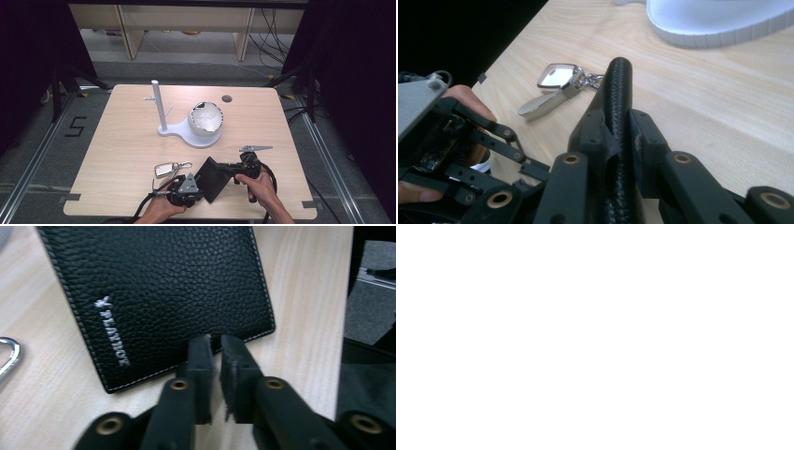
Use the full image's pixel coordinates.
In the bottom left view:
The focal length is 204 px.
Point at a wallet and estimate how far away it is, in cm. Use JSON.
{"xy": [159, 296], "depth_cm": 10.5}
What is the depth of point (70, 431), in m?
0.097
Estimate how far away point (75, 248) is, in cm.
9.4
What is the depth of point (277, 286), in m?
0.143
